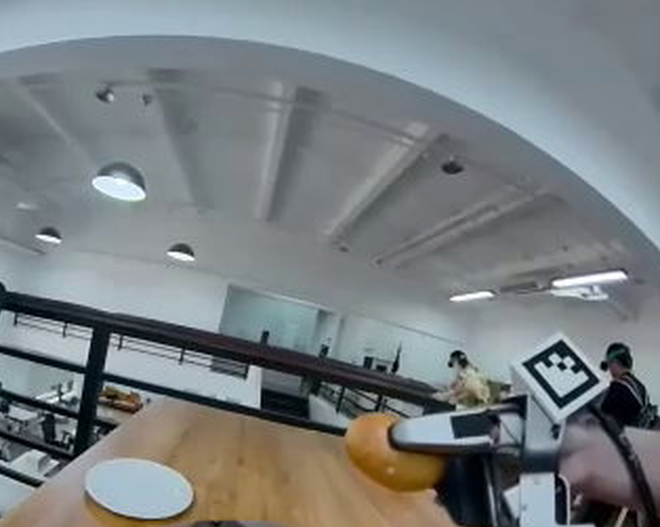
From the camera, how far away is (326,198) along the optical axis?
5.461 m

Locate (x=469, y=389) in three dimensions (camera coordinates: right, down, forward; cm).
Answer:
(41.0, 32.4, 88.4)

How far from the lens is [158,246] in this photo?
218.95 inches

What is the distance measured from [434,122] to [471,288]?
20.597 ft

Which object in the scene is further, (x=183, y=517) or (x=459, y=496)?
(x=183, y=517)

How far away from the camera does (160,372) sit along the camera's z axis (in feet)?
16.720

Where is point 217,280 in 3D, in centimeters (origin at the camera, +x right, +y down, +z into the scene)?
(-206.6, 25.9, 581.7)

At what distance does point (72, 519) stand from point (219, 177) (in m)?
5.295

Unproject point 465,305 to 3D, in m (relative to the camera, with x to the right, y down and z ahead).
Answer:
(3.017, 0.807, 7.395)

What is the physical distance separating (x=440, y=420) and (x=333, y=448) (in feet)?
2.234

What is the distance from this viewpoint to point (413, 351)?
6.834 meters

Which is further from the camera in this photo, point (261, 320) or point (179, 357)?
point (261, 320)

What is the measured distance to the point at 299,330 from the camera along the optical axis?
254.90 inches

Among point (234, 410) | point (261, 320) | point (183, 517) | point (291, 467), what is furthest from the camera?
point (261, 320)

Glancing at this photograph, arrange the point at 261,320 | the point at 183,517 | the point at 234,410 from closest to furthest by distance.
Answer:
the point at 183,517 < the point at 234,410 < the point at 261,320

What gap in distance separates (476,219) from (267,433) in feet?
15.512

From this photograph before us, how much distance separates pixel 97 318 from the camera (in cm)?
85.4

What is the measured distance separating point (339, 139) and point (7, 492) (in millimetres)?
4473

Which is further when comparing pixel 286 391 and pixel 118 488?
pixel 286 391

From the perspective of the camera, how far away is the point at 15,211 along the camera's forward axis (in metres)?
3.650

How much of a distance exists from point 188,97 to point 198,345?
3489mm

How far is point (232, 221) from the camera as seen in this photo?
20.061ft

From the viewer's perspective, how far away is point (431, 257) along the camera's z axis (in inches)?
258.73
